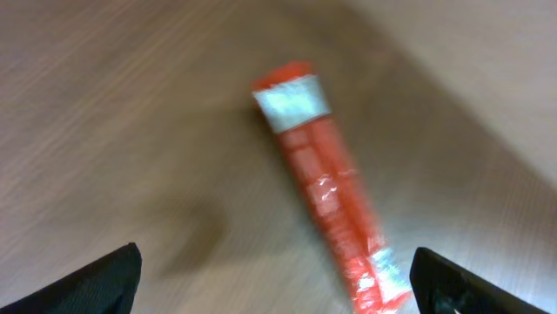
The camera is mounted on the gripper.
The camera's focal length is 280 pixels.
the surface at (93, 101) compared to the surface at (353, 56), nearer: the surface at (93, 101)
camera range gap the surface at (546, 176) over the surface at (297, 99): 8.0 cm
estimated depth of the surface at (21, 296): 11.8 cm
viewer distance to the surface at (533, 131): 24.2 cm
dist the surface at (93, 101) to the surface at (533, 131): 32.9 cm
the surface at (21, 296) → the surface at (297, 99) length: 15.4 cm
